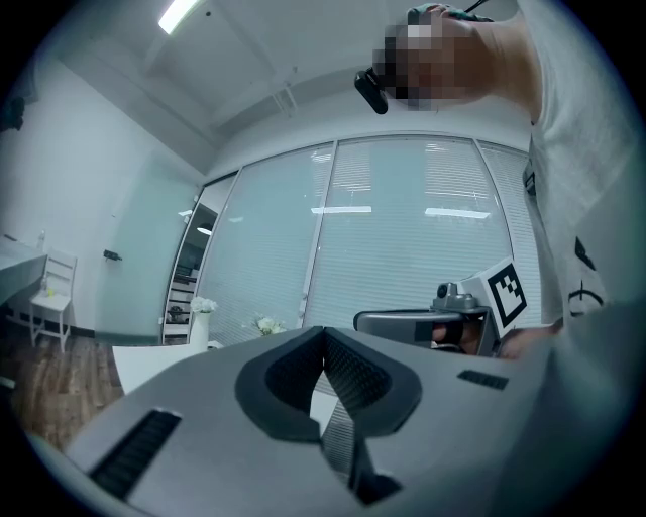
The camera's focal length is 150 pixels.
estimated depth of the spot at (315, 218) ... 917 mm.
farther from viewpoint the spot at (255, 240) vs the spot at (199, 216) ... The spot at (199, 216).
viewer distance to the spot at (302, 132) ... 1314 mm.
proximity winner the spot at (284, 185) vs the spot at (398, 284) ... The spot at (398, 284).
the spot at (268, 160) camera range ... 1344 mm.
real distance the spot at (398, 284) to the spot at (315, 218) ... 594 mm.
